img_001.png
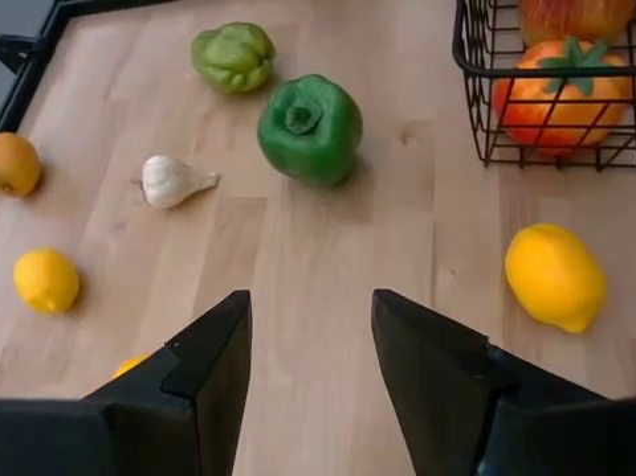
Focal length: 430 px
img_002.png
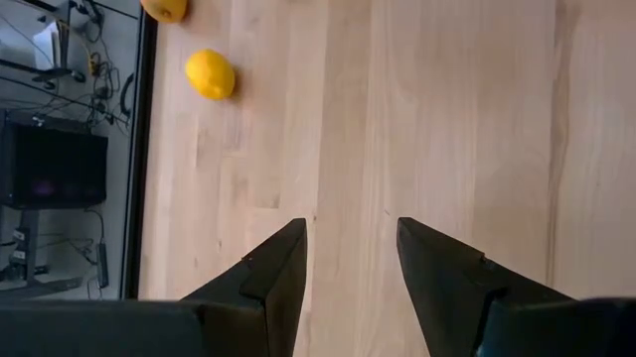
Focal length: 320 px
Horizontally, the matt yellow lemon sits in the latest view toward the left.
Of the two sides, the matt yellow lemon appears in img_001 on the right.
